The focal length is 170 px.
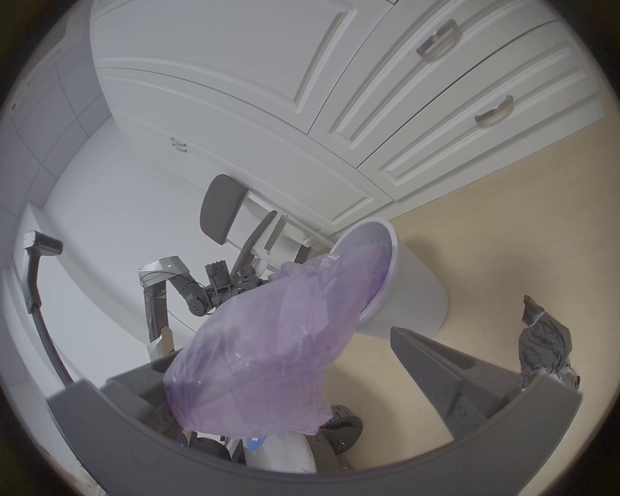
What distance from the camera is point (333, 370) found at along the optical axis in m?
0.497

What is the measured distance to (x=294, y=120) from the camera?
0.409 metres

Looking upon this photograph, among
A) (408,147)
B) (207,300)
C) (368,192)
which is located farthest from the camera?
(368,192)

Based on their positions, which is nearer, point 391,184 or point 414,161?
point 414,161

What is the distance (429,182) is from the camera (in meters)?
0.420

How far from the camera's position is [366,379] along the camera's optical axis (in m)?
0.374

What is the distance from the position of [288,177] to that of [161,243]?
3.754ft

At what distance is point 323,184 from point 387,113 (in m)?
0.344

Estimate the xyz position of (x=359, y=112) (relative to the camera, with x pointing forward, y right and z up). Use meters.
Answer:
(0.326, 0.121, 0.330)

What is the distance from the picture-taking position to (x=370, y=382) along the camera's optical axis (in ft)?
1.170

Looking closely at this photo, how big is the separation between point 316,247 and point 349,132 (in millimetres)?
874

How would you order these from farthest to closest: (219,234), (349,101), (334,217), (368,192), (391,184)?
(219,234), (334,217), (368,192), (391,184), (349,101)

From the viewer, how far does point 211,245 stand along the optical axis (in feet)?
3.566

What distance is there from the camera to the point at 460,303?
270 mm

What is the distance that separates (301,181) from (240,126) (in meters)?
0.309

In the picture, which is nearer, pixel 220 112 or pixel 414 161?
pixel 414 161

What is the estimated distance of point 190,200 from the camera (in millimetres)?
1013

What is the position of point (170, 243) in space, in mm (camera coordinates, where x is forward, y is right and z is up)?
(1017, -1034, 36)

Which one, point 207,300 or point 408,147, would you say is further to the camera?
point 207,300

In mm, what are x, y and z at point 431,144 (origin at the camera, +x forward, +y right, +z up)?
(316, 303, 259)

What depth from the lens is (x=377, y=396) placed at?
1.022 feet

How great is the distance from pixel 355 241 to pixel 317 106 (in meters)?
0.361

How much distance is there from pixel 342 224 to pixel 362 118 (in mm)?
509
